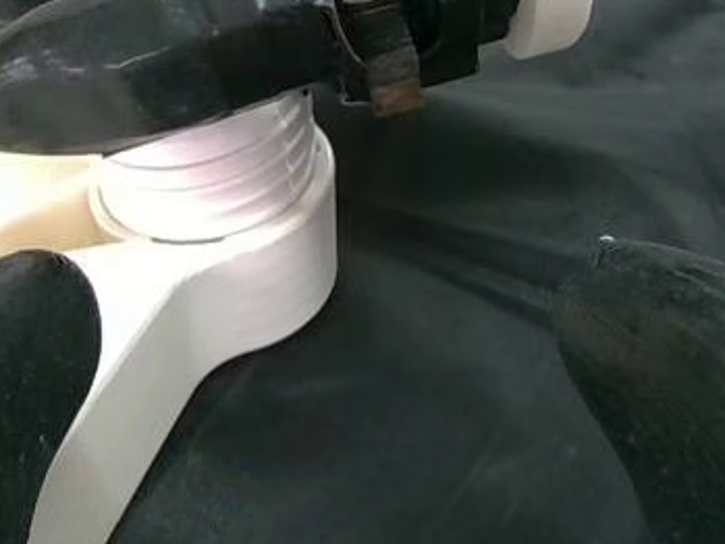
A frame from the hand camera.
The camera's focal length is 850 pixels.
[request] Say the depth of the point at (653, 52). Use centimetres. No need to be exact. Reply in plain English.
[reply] The camera sees the point at (653, 52) at a depth of 28 centimetres.
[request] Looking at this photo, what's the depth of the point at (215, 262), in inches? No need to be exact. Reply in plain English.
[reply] In camera coordinates, the point at (215, 262) has a depth of 6 inches.
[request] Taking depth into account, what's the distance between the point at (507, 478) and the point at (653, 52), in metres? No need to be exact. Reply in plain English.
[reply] The segment joining the point at (507, 478) and the point at (653, 52) has a length of 0.16 metres.
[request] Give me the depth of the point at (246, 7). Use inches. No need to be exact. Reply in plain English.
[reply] From the viewpoint of this photo, the point at (246, 7) is 5 inches away.
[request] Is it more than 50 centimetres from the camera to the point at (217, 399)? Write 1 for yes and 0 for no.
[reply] 0
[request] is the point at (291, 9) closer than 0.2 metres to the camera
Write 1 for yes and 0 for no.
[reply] 1
